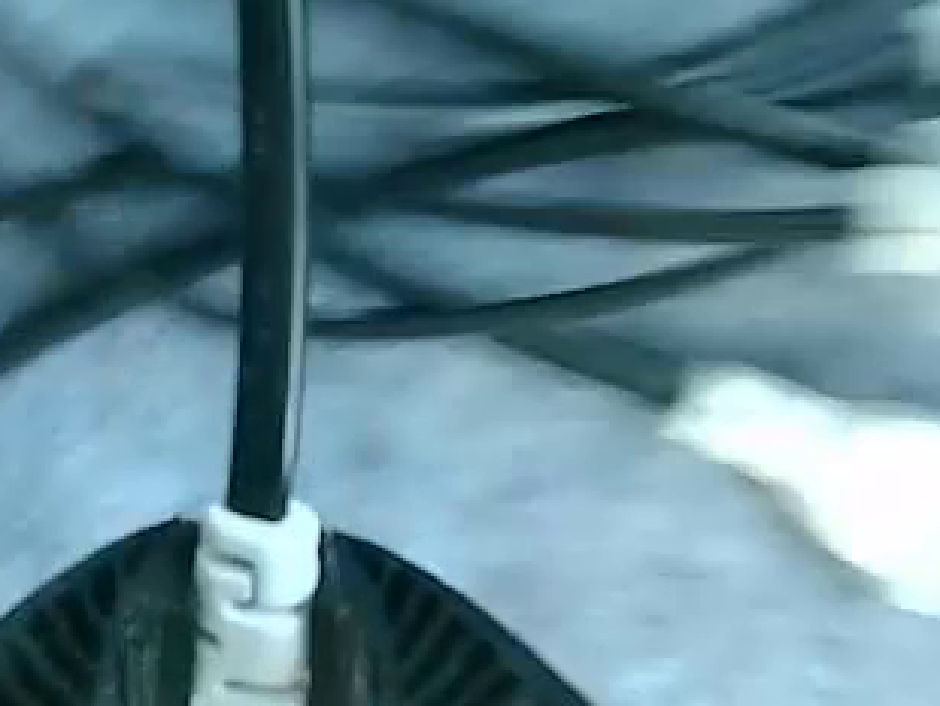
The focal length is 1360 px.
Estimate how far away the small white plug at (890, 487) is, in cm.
16.1
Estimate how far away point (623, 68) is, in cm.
14.5
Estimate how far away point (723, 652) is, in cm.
16.6
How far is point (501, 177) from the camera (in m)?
0.147
